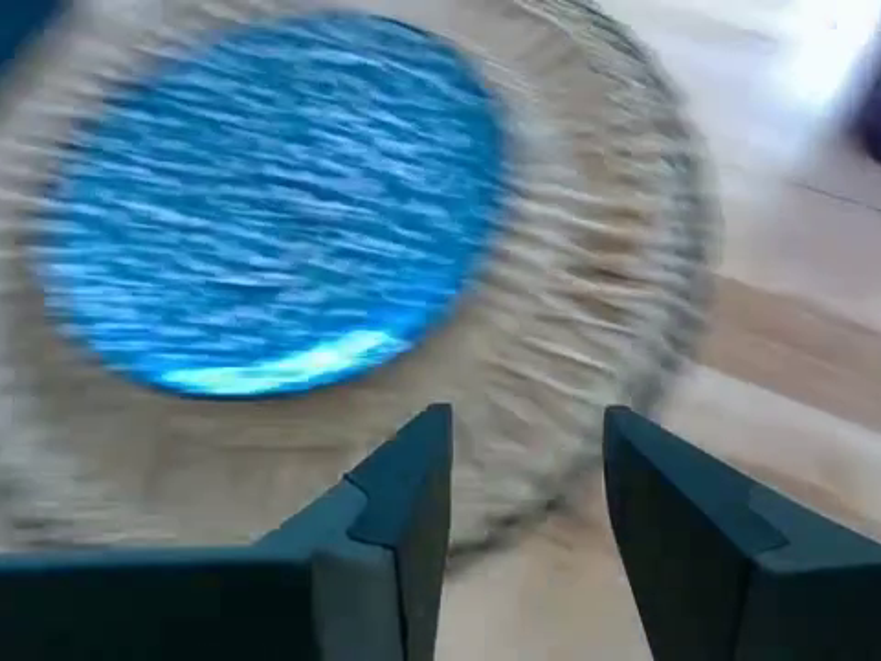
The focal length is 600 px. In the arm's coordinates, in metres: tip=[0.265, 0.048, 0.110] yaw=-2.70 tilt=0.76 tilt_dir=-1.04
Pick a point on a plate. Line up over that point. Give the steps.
Plate: at (270, 217)
Going straight down, the gripper lands at: (539, 512)
Offset right in the image ≈ -0.121 m
Offset up in the image ≈ 0.130 m
Image right, in the arm's axes = (cos(yaw), sin(yaw)) = (cos(-2.70), sin(-2.70)) = (-0.904, -0.427)
Image up, in the arm's axes = (-sin(yaw), cos(yaw)) = (0.427, -0.904)
Move = offset right * image right + offset up * image up = -0.121 * (-0.904, -0.427) + 0.130 * (0.427, -0.904) = (0.165, -0.066) m
New position = tip + move = (0.265, 0.048) + (0.165, -0.066) = (0.430, -0.018) m
Length of the move = sqrt(0.165^2 + (-0.066)^2) = 0.178 m
Lined up before moving (within 0.02 m)? 0.178 >= 0.02, so no
